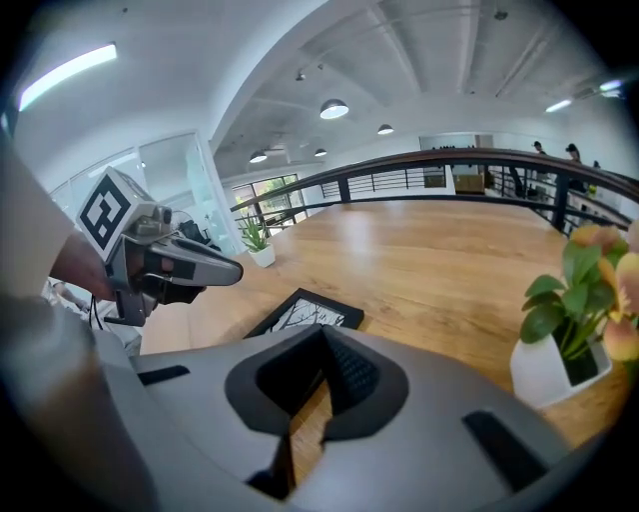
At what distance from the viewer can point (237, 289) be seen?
0.30m

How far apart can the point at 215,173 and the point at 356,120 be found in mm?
4853

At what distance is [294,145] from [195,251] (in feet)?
18.91

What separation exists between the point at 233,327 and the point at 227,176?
15.948ft

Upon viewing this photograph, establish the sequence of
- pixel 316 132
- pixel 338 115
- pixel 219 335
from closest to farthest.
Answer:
pixel 219 335 < pixel 338 115 < pixel 316 132

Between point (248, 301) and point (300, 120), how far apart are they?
17.342 feet

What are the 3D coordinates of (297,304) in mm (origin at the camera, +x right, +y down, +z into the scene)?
(-37, 78, 212)

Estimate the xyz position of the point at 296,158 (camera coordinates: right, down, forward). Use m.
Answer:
(-0.916, -3.256, 4.755)

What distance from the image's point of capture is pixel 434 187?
396.9 centimetres

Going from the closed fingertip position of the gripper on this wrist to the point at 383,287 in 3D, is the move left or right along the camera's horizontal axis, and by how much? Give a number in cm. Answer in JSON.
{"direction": "right", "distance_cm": 9.9}

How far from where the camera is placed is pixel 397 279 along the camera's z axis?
0.22 meters

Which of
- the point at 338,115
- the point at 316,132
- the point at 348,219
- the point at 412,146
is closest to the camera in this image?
the point at 348,219

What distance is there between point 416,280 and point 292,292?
0.668ft

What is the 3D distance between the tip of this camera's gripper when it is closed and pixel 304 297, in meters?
0.11

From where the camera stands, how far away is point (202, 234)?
325.6cm

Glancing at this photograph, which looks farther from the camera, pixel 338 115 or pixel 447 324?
pixel 338 115

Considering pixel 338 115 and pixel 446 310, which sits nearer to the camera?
pixel 446 310

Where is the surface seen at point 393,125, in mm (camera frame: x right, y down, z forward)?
(2350, -4135, 3813)

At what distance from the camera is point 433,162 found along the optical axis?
22.11 inches

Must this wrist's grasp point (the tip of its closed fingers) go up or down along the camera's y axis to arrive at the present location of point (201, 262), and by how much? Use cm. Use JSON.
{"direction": "up", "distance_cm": 4.2}

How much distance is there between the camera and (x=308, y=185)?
1.13 meters

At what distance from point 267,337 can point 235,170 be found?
16.590 feet

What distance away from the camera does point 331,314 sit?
18.3 cm

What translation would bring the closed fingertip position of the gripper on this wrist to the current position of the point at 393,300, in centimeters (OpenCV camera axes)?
(10.3, 1.3, 8.0)

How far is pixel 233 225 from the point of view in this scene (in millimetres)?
2254

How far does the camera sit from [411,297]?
18.1 cm

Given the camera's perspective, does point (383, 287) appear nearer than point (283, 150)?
Yes
